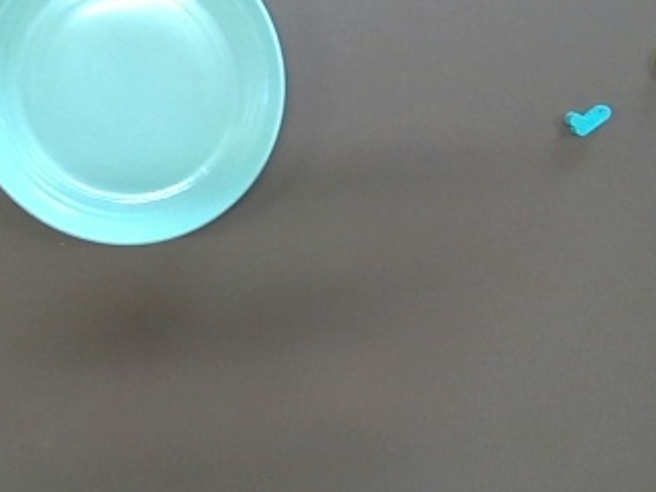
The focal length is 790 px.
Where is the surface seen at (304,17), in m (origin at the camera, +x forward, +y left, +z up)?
(0.487, 0.015, 0.143)

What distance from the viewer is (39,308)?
515 millimetres

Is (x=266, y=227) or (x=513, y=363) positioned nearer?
(x=266, y=227)

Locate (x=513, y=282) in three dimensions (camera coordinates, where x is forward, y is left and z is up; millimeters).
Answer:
(553, -124, -25)

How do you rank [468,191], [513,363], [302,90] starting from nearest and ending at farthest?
[302,90] → [468,191] → [513,363]

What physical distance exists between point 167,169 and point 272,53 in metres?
0.100

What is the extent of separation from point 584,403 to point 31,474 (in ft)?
1.308

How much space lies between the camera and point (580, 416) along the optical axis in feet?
1.928

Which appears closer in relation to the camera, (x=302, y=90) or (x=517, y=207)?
(x=302, y=90)

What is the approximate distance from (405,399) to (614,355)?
149 millimetres

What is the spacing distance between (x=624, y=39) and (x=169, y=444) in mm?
407

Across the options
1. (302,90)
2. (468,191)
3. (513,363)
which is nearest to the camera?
(302,90)

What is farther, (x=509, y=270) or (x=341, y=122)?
(x=509, y=270)

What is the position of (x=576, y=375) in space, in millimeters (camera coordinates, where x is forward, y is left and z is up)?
(578, -173, -91)

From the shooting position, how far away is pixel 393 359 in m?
0.557

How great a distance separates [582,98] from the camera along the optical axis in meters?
0.525

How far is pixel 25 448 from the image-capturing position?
54.0 centimetres

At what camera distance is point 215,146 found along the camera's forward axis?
0.494 metres

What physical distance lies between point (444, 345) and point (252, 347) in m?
0.133

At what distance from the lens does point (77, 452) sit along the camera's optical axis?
54.6cm

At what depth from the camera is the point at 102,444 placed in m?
0.547

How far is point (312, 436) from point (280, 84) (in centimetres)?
25.2

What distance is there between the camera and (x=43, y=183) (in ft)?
1.572
